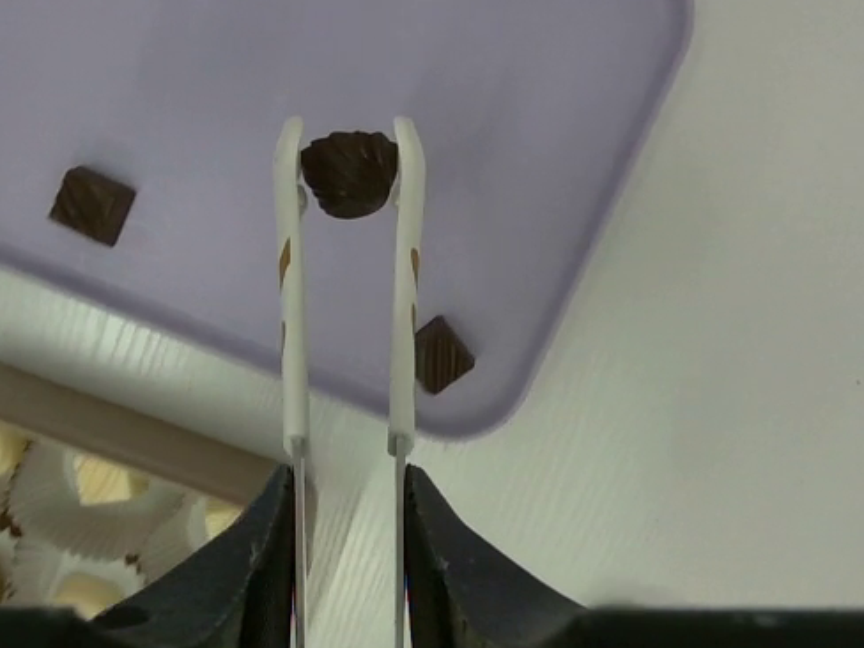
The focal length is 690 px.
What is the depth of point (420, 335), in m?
0.306
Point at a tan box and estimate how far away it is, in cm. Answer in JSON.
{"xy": [48, 411], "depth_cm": 28.3}
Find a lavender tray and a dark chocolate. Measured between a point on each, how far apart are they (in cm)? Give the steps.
Lavender tray: pixel (9, 68), depth ≈ 28.5 cm
Dark chocolate: pixel (91, 204), depth ≈ 28.4 cm
Difference across the image ≈ 6.8 cm
Depth difference = 28.5 - 28.4 = 0.1 cm
Straight-line distance = √(difference across the image² + depth difference²) = √(6.8² + 0.1²) = 6.8 cm
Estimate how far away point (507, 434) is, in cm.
32.2
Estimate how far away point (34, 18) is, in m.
0.282
